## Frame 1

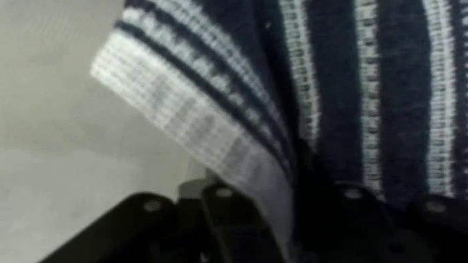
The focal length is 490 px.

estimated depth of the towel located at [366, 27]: 13.9 centimetres
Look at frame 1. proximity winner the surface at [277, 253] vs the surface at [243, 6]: the surface at [277, 253]
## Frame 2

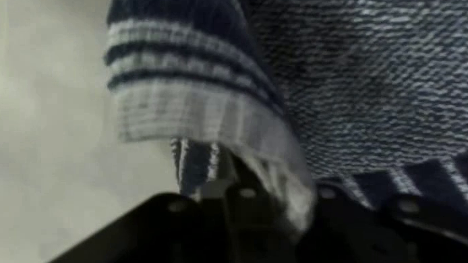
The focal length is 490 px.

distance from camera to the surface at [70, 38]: 25.7 centimetres
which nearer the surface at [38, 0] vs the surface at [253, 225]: the surface at [253, 225]
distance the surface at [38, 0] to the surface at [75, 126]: 7.4 centimetres
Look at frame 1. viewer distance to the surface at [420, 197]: 13.2 centimetres
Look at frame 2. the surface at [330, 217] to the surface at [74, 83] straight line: 19.2 centimetres
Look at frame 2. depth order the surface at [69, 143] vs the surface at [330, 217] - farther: the surface at [69, 143]
